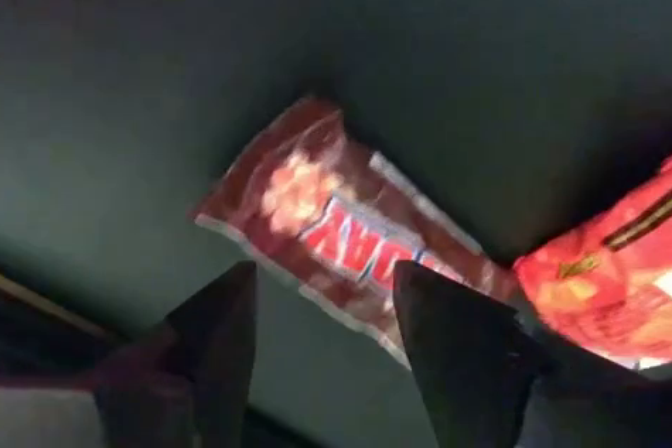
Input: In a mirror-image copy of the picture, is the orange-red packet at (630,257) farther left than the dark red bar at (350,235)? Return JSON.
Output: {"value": "yes"}
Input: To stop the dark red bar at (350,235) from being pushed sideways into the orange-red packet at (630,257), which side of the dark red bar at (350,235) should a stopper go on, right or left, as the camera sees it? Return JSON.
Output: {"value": "right"}
